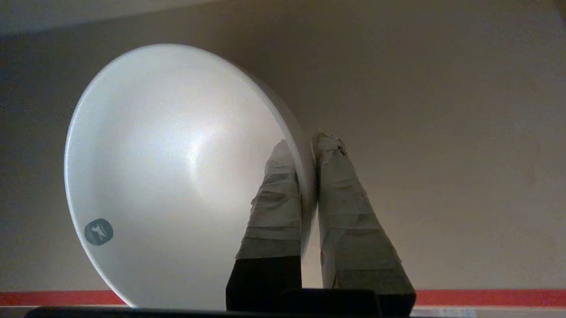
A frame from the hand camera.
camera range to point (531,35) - 22.5 cm.
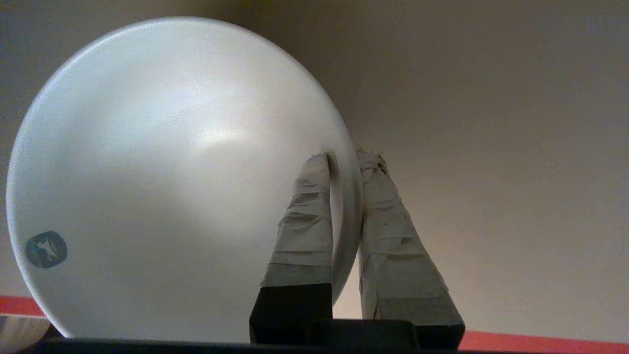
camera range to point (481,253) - 18.2 cm.
